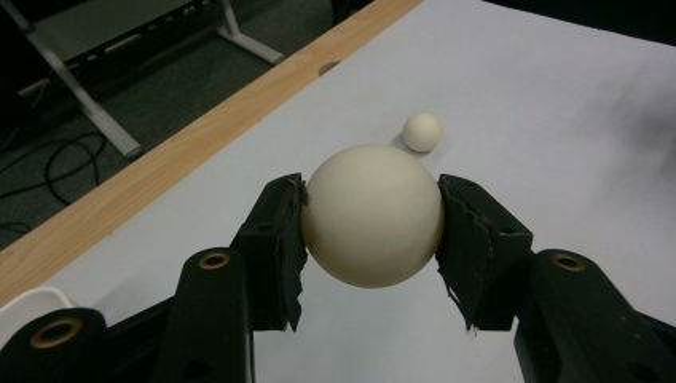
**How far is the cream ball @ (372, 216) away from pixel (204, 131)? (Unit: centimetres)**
Around 42.4 cm.

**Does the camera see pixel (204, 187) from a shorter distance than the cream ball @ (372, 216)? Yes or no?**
no

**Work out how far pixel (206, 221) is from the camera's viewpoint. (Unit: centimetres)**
Around 33.5 cm.

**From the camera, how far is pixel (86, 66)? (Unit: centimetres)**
Maybe 176.8 cm.

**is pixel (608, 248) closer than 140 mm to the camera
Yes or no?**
no

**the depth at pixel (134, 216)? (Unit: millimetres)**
Close to 347 mm.

